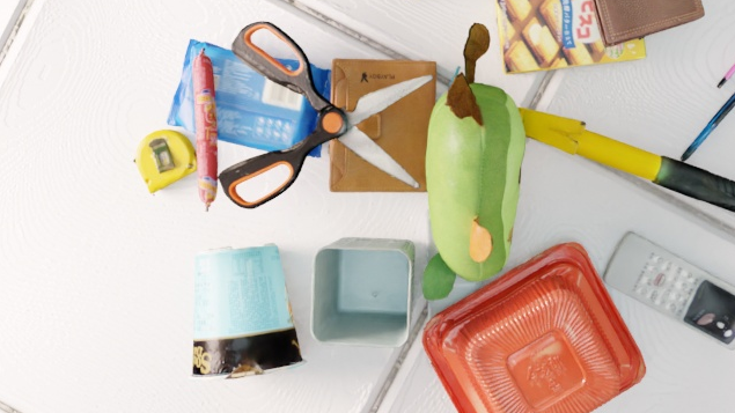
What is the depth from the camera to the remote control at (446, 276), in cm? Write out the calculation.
Opposite edges: (423, 295), (491, 233)
Physical size parallel to the image plane ≈ 9.1 cm
Size in pixels = √((491 − 423)² + (295 − 233)²) = 92 px
Focal length ≈ 1060 px
Distance = focal length × physical size ÷ size in pixels = 1060 × 9.1 ÷ 92 = 104.8 cm
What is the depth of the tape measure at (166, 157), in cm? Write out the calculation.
Opposite edges: (138, 170), (192, 143)
Physical size parallel to the image plane ≈ 6.1 cm
Size in pixels = √((192 − 138)² + (170 − 143)²) = 60 px
Distance = focal length × physical size ÷ size in pixels = 1060 × 6.1 ÷ 60 = 107.8 cm
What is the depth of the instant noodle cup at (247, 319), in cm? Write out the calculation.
Opposite edges: (250, 246), (250, 375)
Physical size parallel to the image plane ≈ 12.3 cm
Size in pixels = 375 − 246 = 129 px
Distance = focal length × physical size ÷ size in pixels = 1060 × 12.3 ÷ 129 = 101.1 cm
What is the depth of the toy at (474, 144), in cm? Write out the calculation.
Opposite edges: (477, 23), (472, 282)
Physical size parallel to the image plane ≈ 23.3 cm
Size in pixels = √((477 − 472)² + (282 − 23)²) = 259 px
Distance = focal length × physical size ÷ size in pixels = 1060 × 23.3 ÷ 259 = 95.4 cm
